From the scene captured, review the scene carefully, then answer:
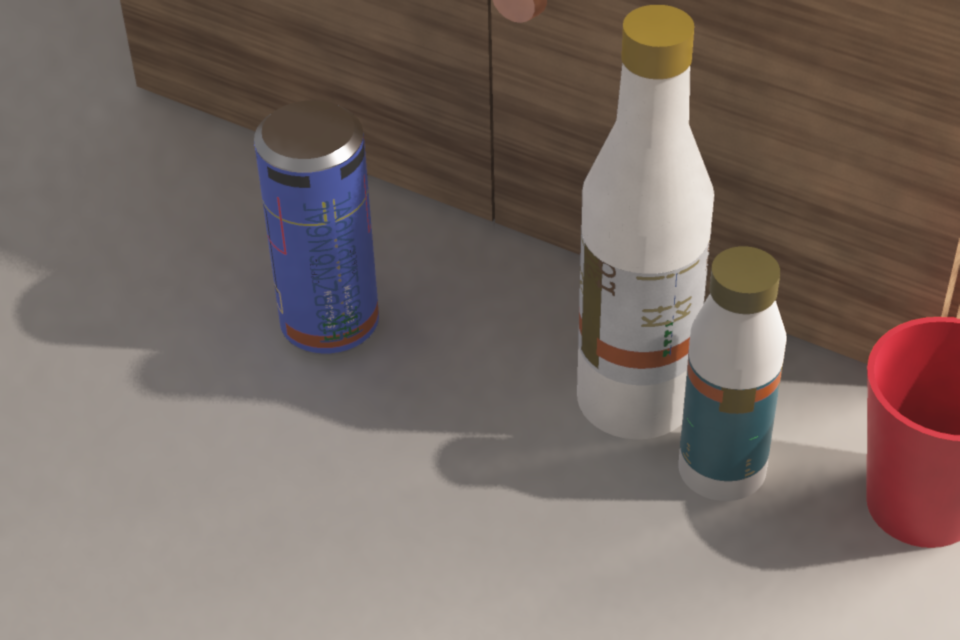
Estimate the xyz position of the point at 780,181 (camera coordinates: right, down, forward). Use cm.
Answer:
(14.8, -6.8, 87.1)

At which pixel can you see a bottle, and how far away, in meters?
(644, 238), 0.794 meters

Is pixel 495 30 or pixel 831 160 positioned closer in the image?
pixel 831 160

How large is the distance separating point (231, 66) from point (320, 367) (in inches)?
8.38

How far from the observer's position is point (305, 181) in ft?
2.775

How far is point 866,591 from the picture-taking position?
2.696 feet

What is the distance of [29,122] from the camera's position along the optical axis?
3.542 feet

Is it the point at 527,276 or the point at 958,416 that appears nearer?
the point at 958,416

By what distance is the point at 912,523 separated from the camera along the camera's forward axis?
2.710 ft

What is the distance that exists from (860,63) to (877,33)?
0.063 feet

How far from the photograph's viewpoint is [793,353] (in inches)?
36.62

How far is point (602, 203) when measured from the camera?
0.797m

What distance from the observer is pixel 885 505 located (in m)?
0.831

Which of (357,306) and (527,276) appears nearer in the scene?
(357,306)

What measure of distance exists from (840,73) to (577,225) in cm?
20.2

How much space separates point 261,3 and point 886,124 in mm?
364

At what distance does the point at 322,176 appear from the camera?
845 millimetres

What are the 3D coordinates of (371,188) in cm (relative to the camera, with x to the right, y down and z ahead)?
(-6.3, -7.6, 103.0)
